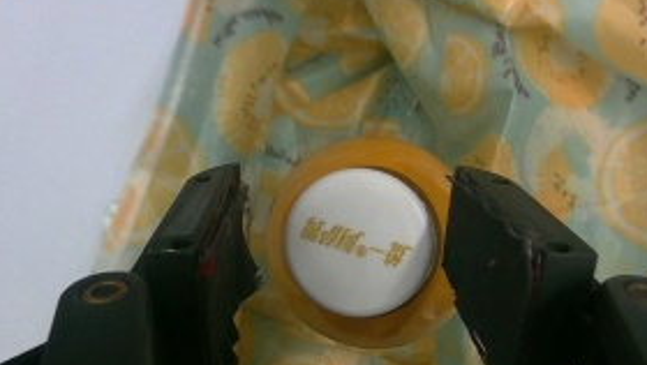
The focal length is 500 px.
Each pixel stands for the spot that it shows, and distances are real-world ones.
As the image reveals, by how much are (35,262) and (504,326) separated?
0.289 metres

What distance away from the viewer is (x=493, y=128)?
186 mm

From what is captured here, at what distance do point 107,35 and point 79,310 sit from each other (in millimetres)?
274

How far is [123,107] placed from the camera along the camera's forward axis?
291 millimetres

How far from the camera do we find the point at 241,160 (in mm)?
184

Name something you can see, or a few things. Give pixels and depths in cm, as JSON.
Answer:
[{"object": "small orange bottle", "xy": [363, 248], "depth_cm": 9.8}, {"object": "citrus-print cloth", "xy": [551, 61], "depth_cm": 19.4}]

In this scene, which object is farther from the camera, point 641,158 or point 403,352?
point 403,352

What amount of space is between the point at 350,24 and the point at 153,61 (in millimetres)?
129

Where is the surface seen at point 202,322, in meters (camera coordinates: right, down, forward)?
(-0.019, 0.022, 0.076)

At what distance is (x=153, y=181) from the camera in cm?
16.8

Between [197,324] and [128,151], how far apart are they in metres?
0.235

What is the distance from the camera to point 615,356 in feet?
0.212

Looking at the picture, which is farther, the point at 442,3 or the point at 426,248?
the point at 442,3

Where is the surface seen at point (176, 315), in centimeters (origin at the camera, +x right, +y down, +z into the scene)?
(-2.3, 2.1, 7.6)

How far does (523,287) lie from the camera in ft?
0.251

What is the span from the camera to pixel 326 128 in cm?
25.1

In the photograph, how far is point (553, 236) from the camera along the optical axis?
78 millimetres

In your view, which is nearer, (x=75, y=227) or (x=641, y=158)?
(x=641, y=158)
